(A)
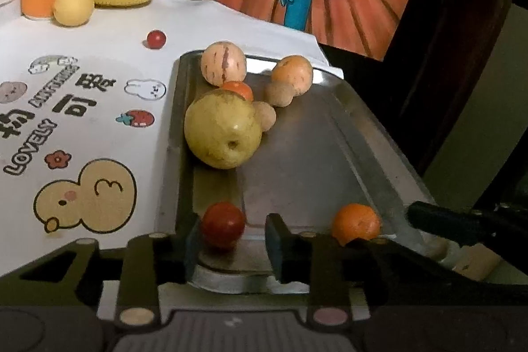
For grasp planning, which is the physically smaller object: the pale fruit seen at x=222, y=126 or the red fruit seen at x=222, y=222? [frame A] the red fruit
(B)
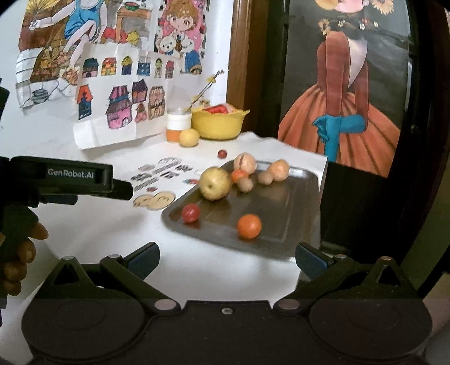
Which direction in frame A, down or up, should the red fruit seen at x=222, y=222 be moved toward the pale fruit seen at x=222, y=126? up
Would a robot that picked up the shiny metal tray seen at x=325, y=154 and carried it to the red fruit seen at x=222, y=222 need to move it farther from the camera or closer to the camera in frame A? closer
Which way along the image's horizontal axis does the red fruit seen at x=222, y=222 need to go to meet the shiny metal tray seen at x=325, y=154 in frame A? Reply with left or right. right
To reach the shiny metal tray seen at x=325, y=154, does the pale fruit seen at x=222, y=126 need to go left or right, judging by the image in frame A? right
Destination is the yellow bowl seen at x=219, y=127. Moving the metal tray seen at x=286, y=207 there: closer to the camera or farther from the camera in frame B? farther
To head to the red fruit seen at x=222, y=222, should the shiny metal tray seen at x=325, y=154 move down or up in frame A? down
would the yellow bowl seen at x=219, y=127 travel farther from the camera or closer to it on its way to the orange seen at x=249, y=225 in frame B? closer
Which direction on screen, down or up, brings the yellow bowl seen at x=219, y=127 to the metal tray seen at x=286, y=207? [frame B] down
